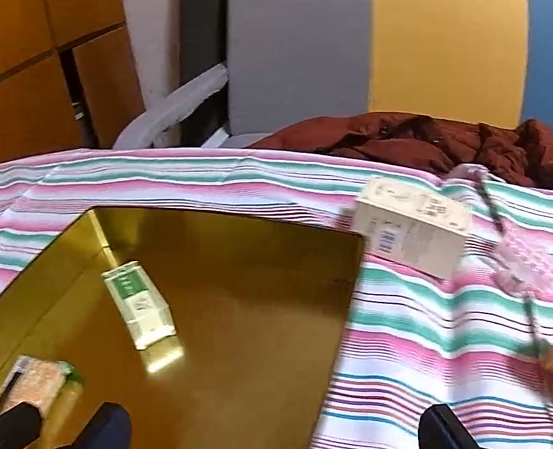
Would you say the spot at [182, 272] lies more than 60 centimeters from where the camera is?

no

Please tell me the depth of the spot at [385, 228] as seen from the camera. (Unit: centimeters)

approximately 31.2 centimeters

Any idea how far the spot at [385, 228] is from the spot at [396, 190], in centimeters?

approximately 3.7 centimeters

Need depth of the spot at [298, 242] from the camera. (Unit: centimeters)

approximately 30.3 centimeters

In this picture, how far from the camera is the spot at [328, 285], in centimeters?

approximately 31.0 centimeters

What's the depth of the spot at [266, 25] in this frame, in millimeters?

approximately 925 millimeters

